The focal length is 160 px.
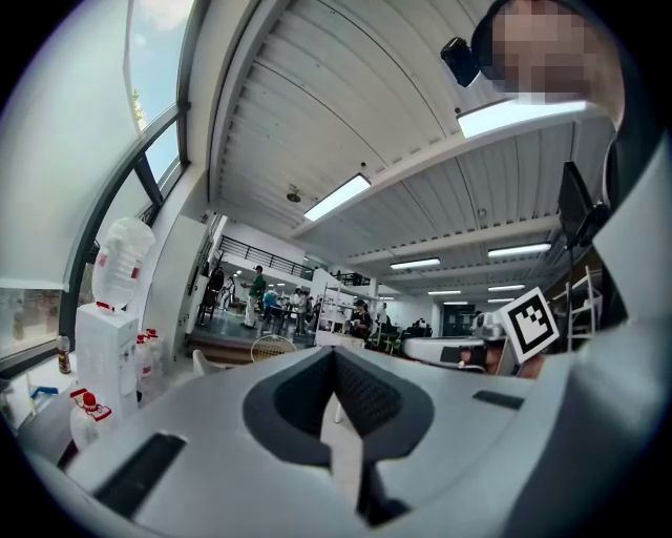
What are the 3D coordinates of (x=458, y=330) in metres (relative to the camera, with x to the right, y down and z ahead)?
(4.725, 2.300, 4.883)

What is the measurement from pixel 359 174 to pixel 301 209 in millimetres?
1575

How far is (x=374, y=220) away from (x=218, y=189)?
295.2 cm

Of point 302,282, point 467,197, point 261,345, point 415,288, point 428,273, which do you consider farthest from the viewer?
point 302,282

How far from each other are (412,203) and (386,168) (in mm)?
758

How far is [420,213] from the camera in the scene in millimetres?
2275

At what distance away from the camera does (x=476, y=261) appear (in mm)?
3253

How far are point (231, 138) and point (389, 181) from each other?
1991mm

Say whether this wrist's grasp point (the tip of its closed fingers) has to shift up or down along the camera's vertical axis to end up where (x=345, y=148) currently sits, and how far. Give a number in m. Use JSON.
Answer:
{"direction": "up", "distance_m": 1.399}

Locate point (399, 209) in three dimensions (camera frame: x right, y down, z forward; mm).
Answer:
(1039, -956, 2307)

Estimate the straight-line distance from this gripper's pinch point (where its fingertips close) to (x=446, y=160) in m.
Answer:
2.147

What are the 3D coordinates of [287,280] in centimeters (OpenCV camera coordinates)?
(-165.3, 35.8, 547.6)

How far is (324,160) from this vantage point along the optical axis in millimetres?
1695

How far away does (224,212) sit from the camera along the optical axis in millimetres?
2706

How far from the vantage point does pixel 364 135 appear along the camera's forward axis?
1.301m

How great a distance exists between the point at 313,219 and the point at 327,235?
48.65 inches

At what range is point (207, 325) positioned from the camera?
2832mm

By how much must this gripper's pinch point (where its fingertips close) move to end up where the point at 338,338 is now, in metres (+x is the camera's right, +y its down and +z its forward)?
(0.077, 1.149, 2.514)

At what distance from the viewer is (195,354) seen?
2.020 feet

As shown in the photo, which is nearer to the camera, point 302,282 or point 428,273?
point 428,273

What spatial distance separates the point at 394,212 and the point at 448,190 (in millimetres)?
896

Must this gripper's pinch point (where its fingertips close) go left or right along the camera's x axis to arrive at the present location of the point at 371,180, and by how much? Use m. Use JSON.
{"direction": "right", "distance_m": 0.451}

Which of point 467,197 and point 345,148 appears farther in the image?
point 467,197

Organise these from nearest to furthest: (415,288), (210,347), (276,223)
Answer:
1. (210,347)
2. (276,223)
3. (415,288)

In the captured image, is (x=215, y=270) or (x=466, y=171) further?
(x=215, y=270)

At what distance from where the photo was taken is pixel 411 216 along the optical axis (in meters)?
2.405

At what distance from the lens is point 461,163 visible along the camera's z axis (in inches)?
50.56
